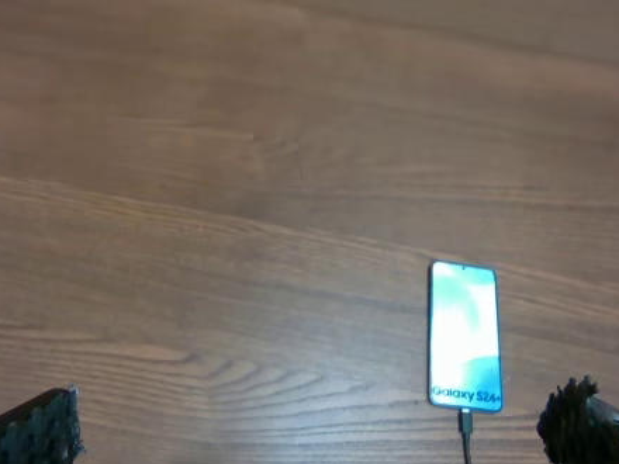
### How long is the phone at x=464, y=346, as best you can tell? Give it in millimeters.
Probably 156 mm.

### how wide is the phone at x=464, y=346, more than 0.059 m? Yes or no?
Yes.

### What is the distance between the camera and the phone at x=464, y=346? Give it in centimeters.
That's 48.1 cm.

